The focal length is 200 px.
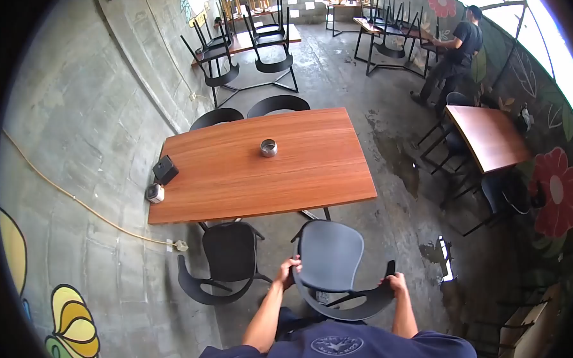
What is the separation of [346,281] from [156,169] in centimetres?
116.6

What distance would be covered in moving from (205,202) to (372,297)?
88.7 cm

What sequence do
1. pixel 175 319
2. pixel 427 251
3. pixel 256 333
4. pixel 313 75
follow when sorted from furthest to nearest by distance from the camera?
pixel 313 75 > pixel 427 251 > pixel 175 319 > pixel 256 333

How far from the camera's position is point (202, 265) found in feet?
4.427

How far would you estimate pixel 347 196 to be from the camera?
0.843 m

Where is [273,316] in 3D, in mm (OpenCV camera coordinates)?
(-44, 412, 481)

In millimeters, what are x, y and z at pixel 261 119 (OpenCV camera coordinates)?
(-153, -354, 1133)

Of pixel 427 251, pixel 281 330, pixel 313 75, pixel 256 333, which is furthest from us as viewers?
pixel 313 75

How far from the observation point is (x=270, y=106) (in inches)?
47.47

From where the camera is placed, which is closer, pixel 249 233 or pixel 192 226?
pixel 249 233

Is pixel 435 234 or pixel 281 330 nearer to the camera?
pixel 281 330

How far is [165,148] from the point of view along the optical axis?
3.782ft

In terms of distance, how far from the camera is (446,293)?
3.454 ft

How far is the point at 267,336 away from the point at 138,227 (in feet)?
2.820

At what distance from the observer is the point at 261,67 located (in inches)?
72.85

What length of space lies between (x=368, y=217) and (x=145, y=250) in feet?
5.260

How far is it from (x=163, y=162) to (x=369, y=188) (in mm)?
1081

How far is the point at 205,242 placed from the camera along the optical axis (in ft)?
3.534

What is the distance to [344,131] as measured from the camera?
1003mm

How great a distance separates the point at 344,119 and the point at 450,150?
3.779 feet

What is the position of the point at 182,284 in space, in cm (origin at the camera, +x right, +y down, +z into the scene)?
(-49.2, 48.8, 72.5)

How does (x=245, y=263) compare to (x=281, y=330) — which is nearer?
(x=281, y=330)

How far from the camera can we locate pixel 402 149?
69.55 inches
